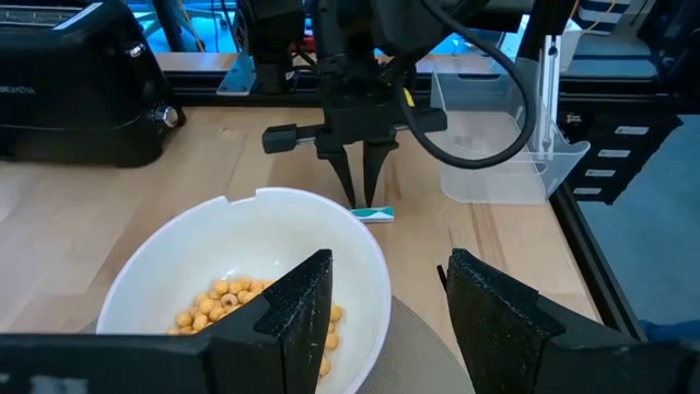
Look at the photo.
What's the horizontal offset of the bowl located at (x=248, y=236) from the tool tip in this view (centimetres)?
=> 9.9 cm left
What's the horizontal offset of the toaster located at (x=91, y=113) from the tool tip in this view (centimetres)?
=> 30.3 cm left
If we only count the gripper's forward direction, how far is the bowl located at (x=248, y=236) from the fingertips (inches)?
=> 6.9 in
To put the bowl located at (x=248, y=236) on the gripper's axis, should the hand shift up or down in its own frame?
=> down
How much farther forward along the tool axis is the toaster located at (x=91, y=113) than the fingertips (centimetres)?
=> 30.2 cm
